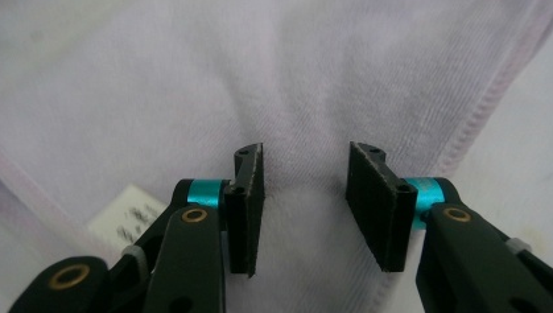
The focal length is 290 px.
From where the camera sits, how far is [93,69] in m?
0.18

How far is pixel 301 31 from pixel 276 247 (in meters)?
0.13

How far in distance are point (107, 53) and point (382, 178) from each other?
187 millimetres

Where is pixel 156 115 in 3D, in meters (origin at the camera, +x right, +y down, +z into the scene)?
(-0.065, -0.022, 0.155)

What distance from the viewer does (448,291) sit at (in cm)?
6.1

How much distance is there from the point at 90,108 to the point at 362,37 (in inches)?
6.34

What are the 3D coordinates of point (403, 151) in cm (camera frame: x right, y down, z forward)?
(5.2, -0.2, 11.6)

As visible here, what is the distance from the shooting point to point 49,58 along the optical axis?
0.18 metres

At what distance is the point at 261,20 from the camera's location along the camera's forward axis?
18.5cm

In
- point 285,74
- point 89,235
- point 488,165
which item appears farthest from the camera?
point 285,74

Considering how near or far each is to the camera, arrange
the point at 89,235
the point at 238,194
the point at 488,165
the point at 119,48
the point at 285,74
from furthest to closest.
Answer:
the point at 119,48, the point at 285,74, the point at 488,165, the point at 89,235, the point at 238,194

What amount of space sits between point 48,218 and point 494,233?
159 mm

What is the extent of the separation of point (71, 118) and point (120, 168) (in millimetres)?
49

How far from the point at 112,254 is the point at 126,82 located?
10.9 cm

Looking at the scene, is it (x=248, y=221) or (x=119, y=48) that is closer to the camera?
(x=248, y=221)

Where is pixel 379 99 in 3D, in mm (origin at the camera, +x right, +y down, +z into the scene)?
(49, -27, 137)

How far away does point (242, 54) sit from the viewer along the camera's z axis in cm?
16.9

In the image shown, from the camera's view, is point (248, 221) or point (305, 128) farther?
point (305, 128)

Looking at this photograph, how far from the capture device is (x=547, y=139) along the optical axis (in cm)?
13.3

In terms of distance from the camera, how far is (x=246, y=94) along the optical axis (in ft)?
0.51

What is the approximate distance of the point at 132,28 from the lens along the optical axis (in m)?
0.19

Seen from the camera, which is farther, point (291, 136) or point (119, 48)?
point (119, 48)

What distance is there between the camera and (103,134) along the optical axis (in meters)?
0.15
